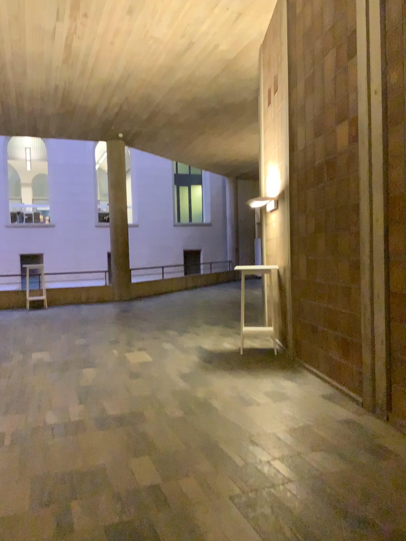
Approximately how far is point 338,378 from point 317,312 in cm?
78

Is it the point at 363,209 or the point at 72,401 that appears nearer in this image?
the point at 363,209

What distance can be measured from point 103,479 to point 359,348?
240 centimetres

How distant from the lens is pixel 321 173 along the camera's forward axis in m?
4.70

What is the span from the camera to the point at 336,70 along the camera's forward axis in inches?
166

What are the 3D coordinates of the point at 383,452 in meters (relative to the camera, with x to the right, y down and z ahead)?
(1.22, 1.27, 3.06)

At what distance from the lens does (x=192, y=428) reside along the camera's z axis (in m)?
3.52

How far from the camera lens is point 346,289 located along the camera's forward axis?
13.9 feet

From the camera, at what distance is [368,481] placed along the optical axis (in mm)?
2680

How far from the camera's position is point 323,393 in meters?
4.31

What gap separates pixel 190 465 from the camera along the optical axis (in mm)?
2936

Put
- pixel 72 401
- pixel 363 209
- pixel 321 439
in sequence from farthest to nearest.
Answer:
pixel 72 401
pixel 363 209
pixel 321 439

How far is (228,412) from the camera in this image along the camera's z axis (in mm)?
3867

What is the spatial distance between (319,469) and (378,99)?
2755mm

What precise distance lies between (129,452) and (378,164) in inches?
114

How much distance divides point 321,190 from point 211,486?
317 centimetres

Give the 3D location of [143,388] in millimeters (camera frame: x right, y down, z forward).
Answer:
(-584, 1246, 4523)

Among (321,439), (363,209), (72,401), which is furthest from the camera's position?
(72,401)

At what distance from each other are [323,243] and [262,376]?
1.57 meters

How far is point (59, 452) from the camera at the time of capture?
316 centimetres

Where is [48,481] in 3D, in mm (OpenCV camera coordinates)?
(-940, 1332, 2766)
